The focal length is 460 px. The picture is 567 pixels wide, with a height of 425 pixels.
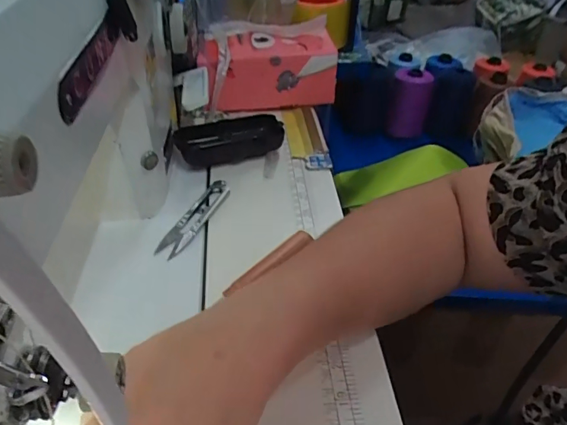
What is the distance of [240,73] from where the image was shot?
1.741ft

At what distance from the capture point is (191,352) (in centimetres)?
21.8

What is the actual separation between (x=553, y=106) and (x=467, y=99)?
0.531ft

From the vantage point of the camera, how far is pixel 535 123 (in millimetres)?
728

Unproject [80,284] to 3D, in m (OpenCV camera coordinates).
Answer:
(-0.186, 0.066, 0.410)

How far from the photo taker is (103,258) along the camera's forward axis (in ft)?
1.346

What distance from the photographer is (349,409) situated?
27.5 centimetres

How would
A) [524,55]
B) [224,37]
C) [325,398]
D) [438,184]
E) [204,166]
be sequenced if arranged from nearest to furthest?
[325,398] → [438,184] → [204,166] → [224,37] → [524,55]

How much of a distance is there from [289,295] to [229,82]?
0.343 m

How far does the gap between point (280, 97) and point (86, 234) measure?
28.4cm

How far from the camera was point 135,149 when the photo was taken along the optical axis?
0.355 meters

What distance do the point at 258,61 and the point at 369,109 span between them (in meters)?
0.286

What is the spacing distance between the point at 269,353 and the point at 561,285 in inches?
7.91

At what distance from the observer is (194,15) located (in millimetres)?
526

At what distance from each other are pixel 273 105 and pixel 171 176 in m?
0.178

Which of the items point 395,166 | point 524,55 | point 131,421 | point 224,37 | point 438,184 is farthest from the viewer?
point 524,55

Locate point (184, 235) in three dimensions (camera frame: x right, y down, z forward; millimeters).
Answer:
(-85, 20, 388)

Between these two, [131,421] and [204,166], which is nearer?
[131,421]

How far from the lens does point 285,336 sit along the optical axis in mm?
231

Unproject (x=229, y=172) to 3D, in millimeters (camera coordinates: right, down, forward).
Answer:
(-55, -40, 460)

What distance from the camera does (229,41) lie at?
55.5 centimetres

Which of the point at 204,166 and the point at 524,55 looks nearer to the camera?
the point at 204,166

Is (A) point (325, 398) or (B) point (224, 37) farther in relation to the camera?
(B) point (224, 37)
